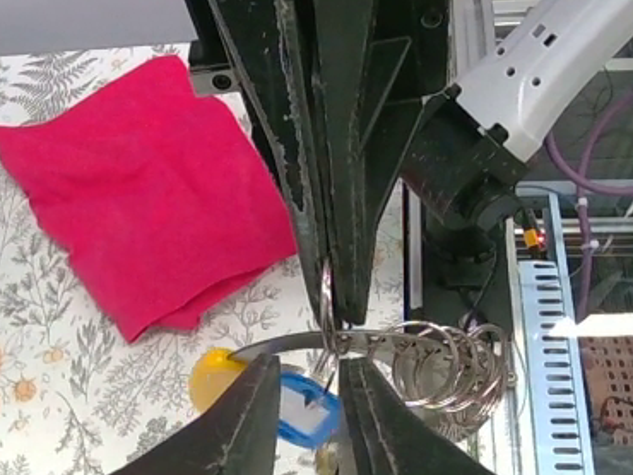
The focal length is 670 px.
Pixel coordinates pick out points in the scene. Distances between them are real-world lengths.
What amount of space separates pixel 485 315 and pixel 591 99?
27.0cm

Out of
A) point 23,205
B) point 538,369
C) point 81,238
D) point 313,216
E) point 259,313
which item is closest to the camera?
point 313,216

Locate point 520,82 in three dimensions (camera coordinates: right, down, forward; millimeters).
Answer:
(131, -99, 434)

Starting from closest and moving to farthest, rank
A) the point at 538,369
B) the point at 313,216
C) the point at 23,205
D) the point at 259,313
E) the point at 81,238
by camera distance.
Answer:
1. the point at 313,216
2. the point at 538,369
3. the point at 259,313
4. the point at 81,238
5. the point at 23,205

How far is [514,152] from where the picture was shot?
17.65 inches

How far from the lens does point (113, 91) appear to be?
70.4 centimetres

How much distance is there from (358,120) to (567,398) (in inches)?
16.32

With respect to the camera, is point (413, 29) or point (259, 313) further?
point (259, 313)

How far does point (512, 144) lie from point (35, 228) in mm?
451

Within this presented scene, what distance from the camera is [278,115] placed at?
0.489 feet

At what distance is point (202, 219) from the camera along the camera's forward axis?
587 mm

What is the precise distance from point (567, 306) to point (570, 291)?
0.02 metres

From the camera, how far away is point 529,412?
1.610ft

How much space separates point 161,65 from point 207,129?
112 millimetres

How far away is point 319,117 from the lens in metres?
0.15

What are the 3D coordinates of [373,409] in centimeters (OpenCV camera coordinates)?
(0.9, 2.8, 10.6)

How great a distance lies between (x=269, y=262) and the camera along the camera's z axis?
1.883 ft

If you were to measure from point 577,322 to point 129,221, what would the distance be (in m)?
0.39

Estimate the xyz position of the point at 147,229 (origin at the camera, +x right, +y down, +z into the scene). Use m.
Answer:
(-0.148, -0.006, 0.588)

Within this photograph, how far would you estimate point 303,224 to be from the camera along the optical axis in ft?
0.49

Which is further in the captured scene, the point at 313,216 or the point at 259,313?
the point at 259,313

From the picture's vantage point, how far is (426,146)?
46.3 cm

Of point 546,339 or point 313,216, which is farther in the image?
point 546,339
